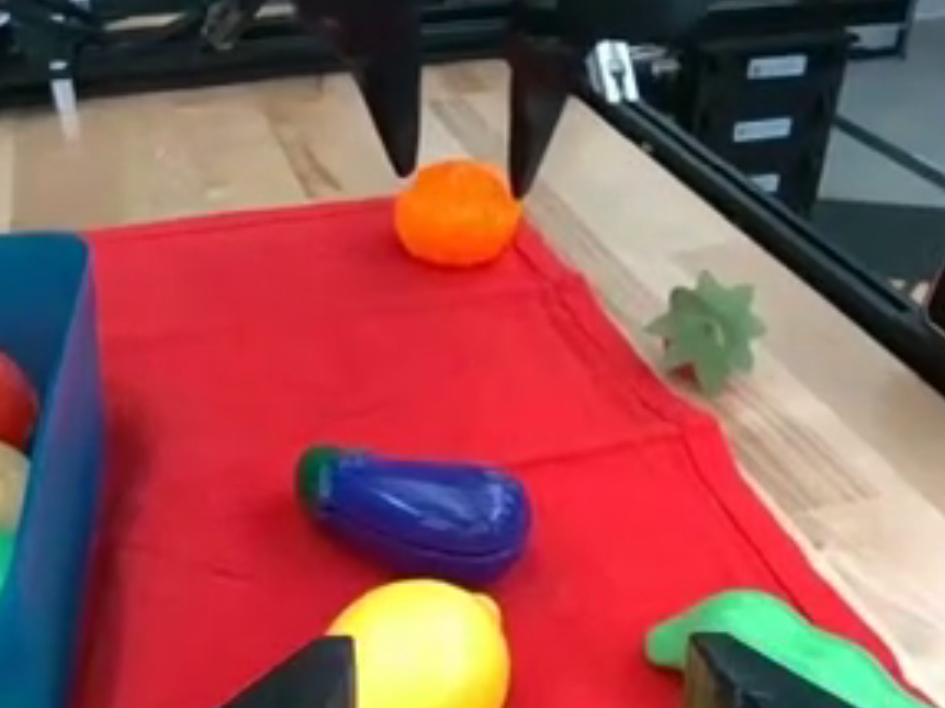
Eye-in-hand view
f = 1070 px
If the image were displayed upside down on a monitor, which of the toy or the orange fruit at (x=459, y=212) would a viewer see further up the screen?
the toy
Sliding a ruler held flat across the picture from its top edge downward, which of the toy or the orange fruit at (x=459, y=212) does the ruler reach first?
the orange fruit
